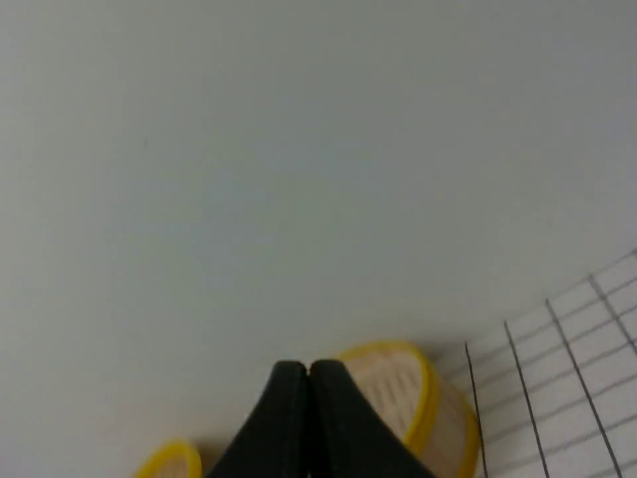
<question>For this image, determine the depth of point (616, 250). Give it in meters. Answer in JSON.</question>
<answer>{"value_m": 0.587}</answer>
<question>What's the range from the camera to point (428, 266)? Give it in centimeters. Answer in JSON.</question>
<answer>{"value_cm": 62.3}</answer>
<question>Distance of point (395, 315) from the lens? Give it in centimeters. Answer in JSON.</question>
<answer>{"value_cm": 65.6}</answer>
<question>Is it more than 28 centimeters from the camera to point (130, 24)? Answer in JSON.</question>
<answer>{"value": true}</answer>
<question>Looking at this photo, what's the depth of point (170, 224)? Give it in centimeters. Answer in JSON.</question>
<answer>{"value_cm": 63.8}</answer>
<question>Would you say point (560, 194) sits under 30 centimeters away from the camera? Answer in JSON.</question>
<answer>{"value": false}</answer>
